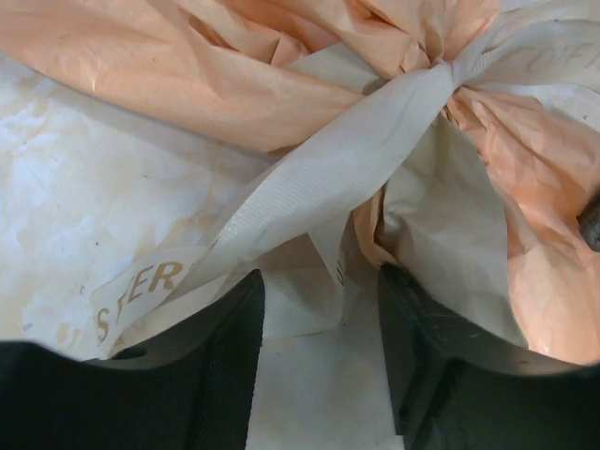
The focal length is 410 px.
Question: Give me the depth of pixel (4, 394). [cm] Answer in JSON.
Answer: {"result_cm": 3.3}

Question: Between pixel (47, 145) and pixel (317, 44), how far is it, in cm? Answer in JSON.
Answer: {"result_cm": 11.3}

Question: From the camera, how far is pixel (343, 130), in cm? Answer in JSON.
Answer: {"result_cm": 10.6}

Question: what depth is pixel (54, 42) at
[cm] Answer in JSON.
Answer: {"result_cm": 15.7}

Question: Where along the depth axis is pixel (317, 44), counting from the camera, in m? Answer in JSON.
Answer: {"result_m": 0.140}

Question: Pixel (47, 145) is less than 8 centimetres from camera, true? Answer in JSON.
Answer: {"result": false}

